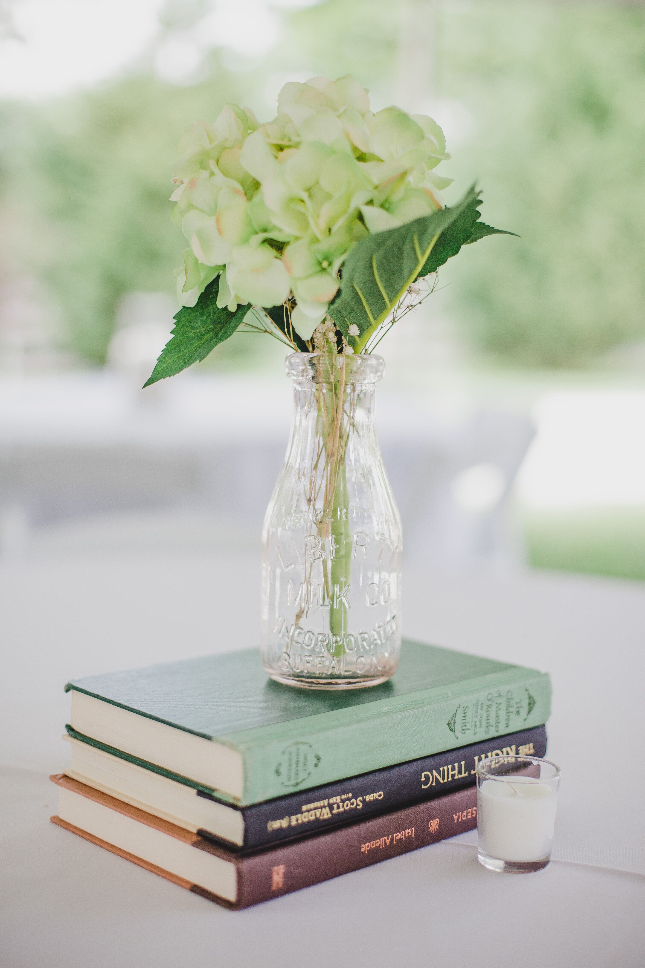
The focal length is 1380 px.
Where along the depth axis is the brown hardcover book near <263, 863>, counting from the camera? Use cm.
68.1 cm

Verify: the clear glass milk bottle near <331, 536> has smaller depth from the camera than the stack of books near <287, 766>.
Nope

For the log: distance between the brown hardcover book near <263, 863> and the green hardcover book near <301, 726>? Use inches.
2.7 in

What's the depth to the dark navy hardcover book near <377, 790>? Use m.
0.735 m

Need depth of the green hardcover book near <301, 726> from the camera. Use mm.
702 mm

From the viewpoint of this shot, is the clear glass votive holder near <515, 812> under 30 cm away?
Nope

